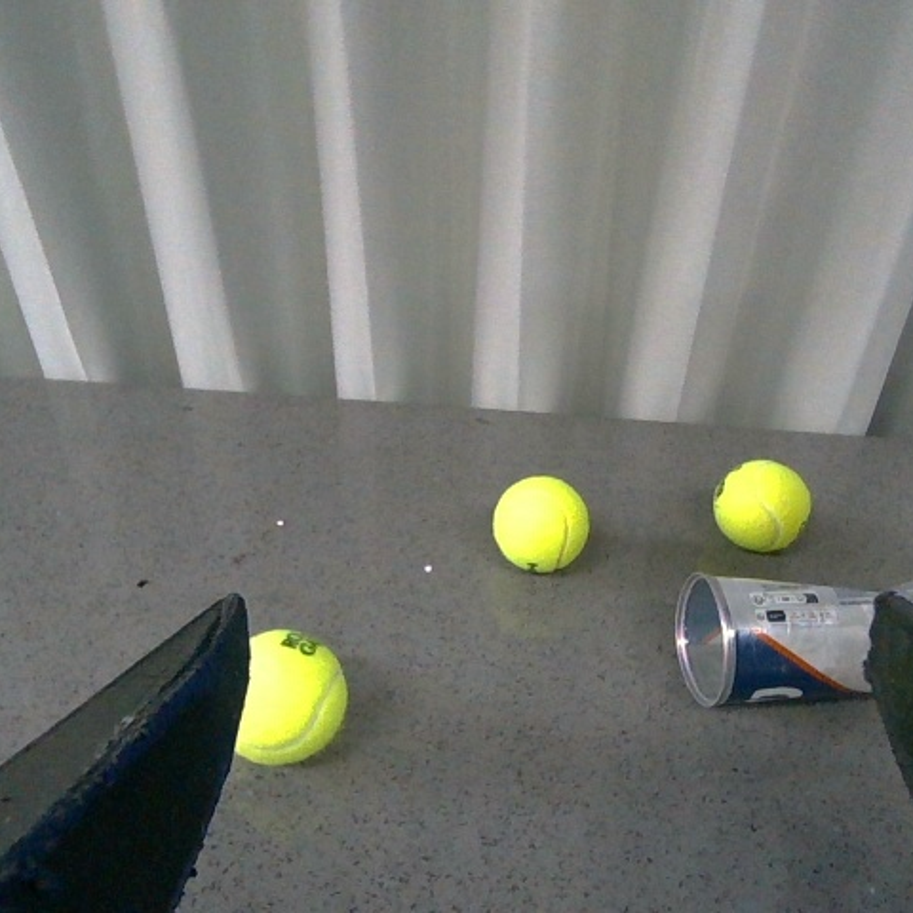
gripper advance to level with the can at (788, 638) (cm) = 22
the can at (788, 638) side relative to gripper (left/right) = right
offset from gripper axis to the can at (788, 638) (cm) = 15 to the right; 21 down
